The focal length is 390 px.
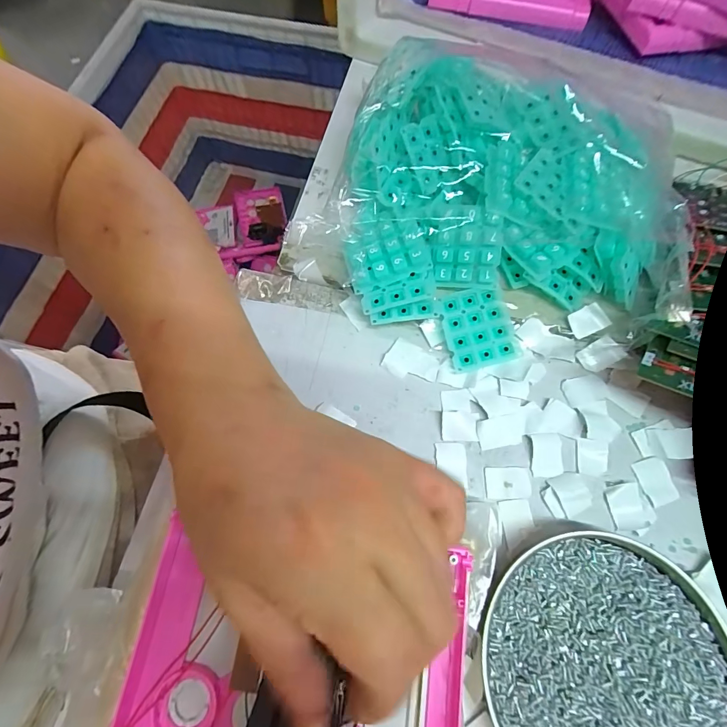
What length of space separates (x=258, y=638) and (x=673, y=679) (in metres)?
0.23

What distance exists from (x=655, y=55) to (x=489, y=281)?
1.051 ft

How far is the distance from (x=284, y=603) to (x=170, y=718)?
15.6cm

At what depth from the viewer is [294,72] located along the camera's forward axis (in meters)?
0.90

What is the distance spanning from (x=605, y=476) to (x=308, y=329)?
9.29 inches

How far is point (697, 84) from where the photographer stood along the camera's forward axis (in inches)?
14.29

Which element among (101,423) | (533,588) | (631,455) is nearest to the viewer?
(533,588)

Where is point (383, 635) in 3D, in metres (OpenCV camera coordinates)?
(0.006, 0.077, 0.110)

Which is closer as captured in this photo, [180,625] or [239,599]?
[239,599]

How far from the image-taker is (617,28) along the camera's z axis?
37.6 cm

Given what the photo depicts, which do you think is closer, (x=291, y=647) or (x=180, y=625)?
(x=291, y=647)

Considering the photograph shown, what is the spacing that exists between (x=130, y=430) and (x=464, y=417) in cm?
28.3

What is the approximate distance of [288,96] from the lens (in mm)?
960

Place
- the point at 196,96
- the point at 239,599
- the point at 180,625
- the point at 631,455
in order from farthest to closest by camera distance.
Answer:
the point at 196,96 → the point at 631,455 → the point at 180,625 → the point at 239,599

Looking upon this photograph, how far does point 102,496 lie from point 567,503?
33.2cm

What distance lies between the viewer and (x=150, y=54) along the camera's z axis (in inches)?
37.53

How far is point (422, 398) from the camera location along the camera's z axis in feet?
0.94

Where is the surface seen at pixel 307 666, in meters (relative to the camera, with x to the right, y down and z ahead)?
(-0.020, 0.105, 0.135)

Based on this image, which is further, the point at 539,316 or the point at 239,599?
the point at 539,316

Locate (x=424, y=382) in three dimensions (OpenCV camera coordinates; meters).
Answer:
(0.046, 0.014, 0.288)

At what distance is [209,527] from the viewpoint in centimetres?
12.8

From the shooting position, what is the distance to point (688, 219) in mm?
285

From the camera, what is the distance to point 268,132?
107.4 centimetres
